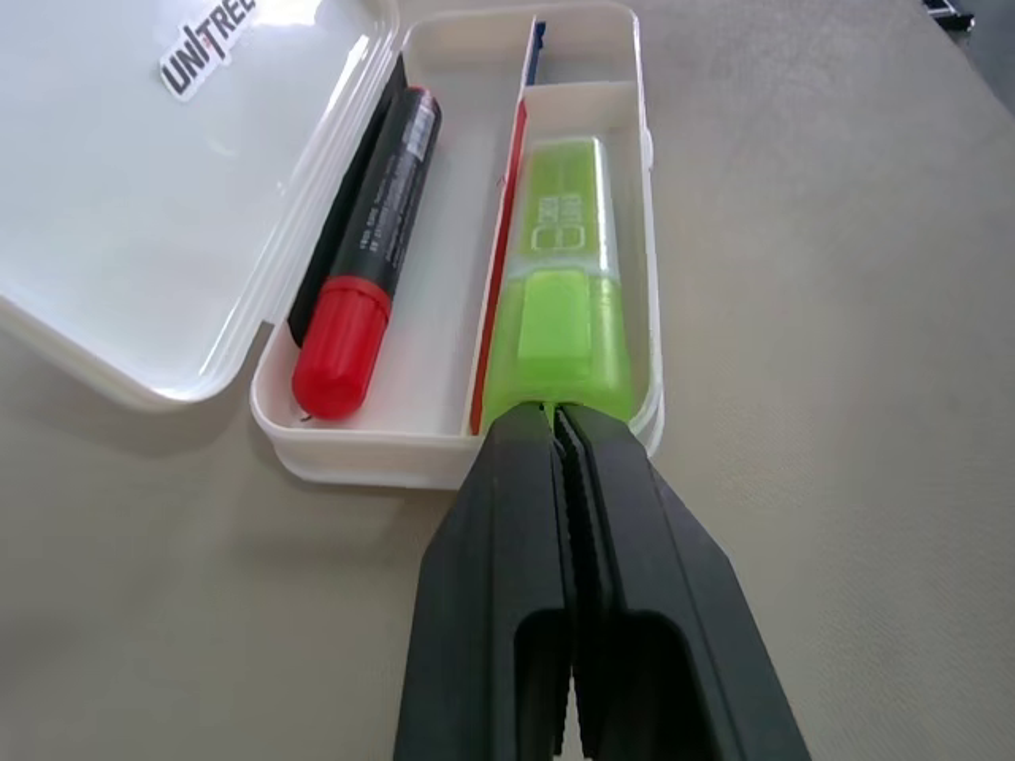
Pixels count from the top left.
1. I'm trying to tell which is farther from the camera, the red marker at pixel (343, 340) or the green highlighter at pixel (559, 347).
The red marker
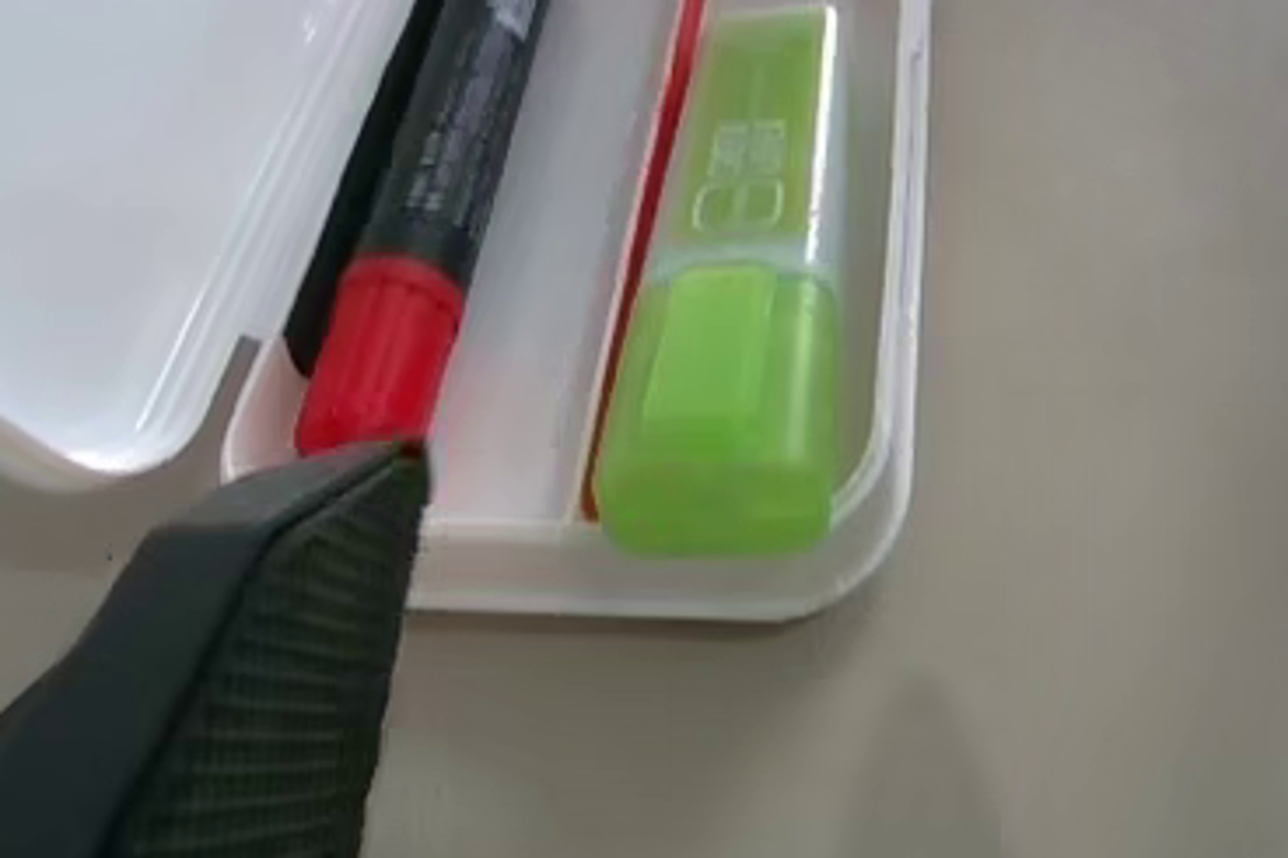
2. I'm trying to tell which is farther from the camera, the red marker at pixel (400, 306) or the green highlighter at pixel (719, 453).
The red marker
